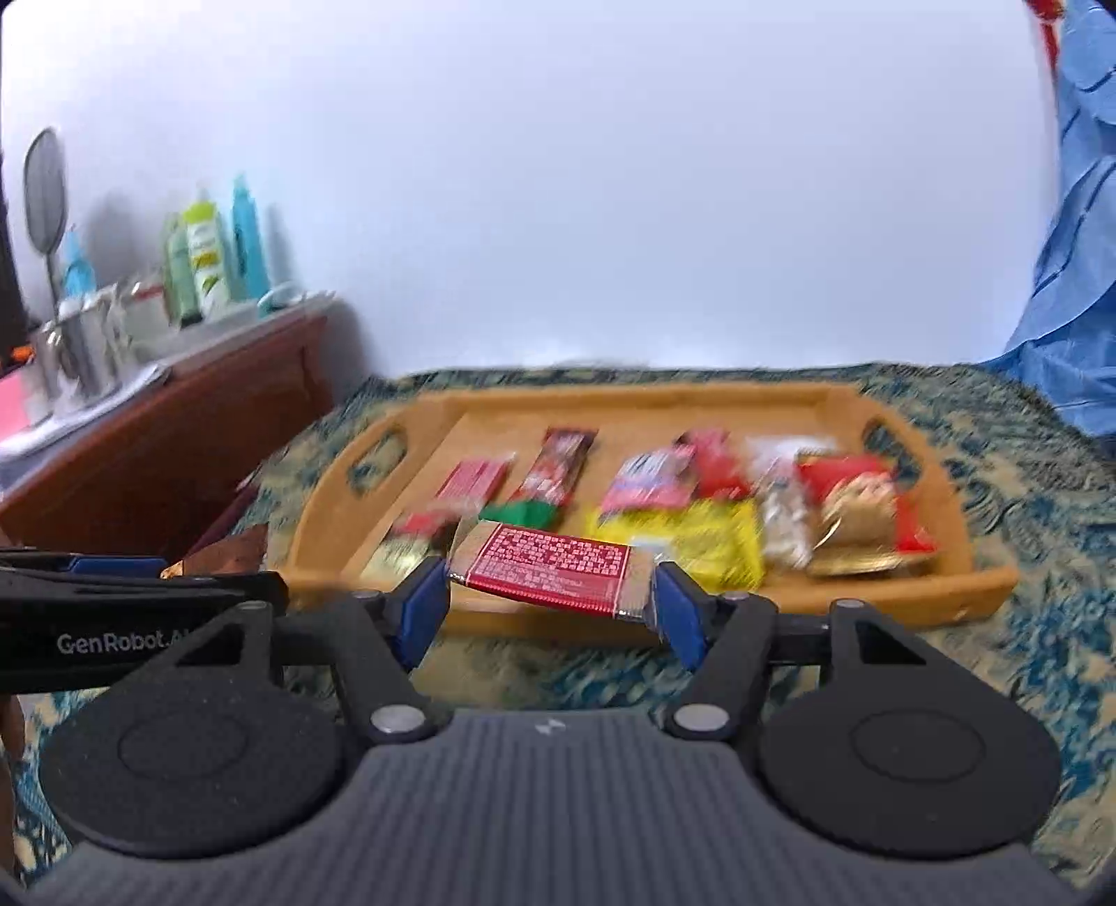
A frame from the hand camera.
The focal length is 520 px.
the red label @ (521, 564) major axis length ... 4.3 cm
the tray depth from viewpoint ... 41.7 cm
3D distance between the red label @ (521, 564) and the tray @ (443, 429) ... 28.3 cm
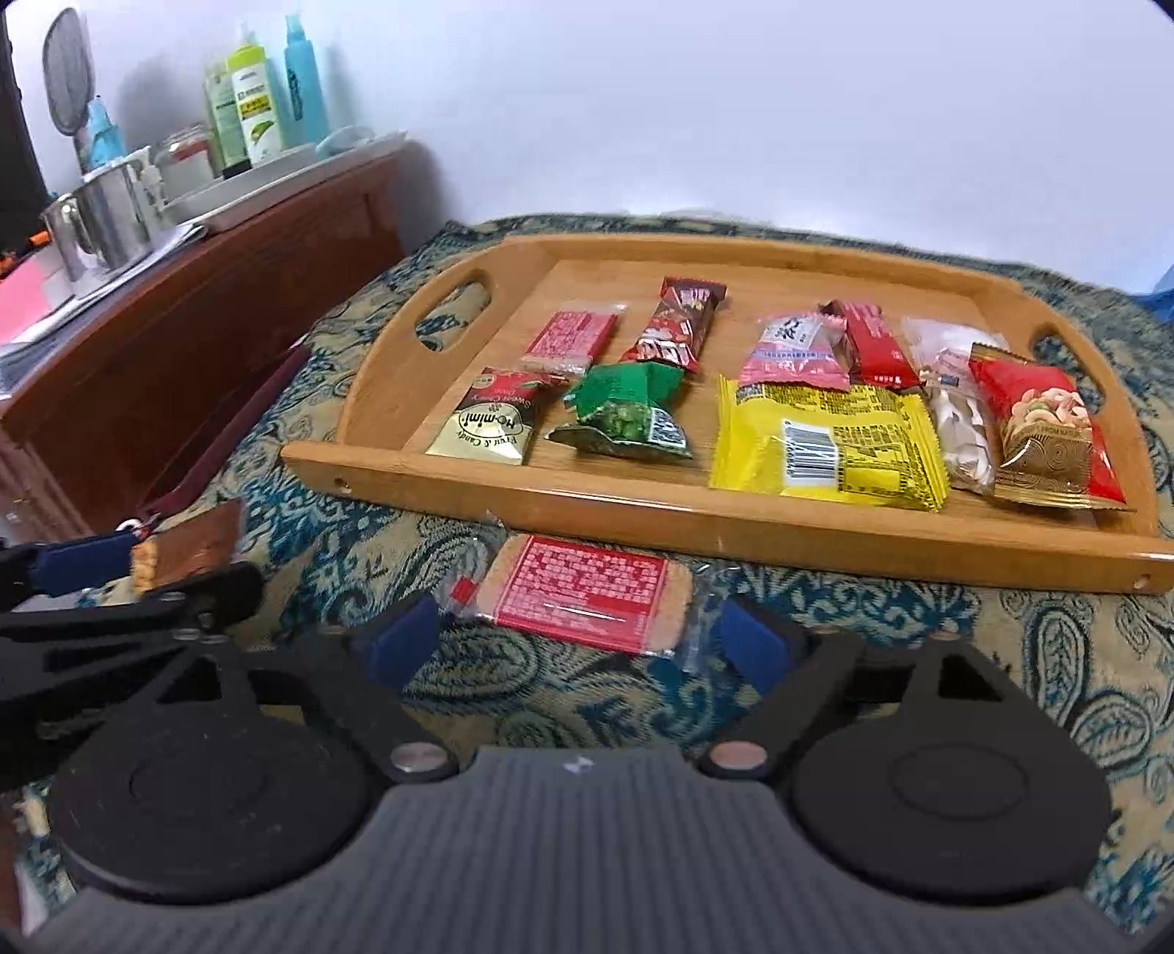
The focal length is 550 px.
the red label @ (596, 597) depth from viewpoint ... 16.8 cm
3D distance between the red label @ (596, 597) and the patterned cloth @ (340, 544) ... 11.0 cm
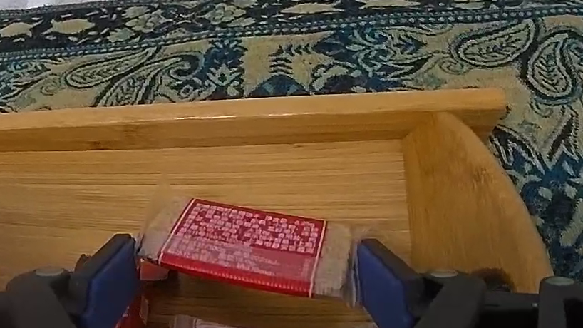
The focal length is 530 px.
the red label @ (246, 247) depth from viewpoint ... 15.1 cm
